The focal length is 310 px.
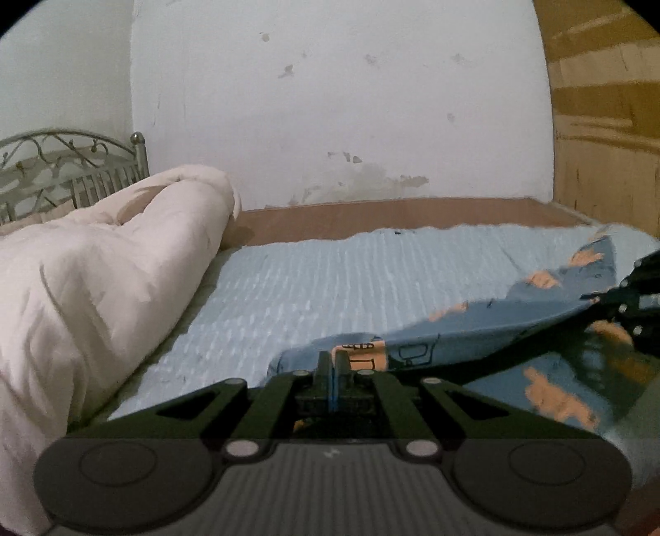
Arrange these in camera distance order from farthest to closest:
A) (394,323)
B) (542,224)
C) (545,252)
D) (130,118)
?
(130,118) > (542,224) > (545,252) > (394,323)

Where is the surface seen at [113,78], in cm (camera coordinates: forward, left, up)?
(103.6, 118.7, 112.3)

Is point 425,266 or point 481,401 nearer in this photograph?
point 481,401

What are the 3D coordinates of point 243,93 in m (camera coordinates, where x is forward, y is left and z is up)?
(1.238, 0.435, 0.939)

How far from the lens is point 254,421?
0.072 m

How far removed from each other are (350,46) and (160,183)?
3.524 ft

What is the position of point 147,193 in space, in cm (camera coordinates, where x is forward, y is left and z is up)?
(70.0, 50.9, 25.4)

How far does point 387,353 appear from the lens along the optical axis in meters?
0.169

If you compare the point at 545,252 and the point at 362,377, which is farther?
the point at 545,252

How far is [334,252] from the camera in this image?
0.611 metres

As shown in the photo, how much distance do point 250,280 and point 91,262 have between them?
0.292m

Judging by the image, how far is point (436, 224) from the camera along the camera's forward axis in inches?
37.75

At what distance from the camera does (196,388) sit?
28.3 centimetres

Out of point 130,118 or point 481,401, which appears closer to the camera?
point 481,401

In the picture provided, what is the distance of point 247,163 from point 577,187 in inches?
63.37

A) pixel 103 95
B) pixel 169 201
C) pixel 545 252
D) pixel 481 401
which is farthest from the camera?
pixel 103 95

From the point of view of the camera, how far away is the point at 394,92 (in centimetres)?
118.3

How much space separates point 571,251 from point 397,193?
100.4cm

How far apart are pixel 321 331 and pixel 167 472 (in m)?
0.323

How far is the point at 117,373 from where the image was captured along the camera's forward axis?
0.861ft

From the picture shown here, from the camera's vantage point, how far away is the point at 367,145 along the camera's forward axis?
1.312 metres

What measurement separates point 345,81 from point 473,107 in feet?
2.020

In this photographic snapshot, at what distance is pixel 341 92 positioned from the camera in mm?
1209
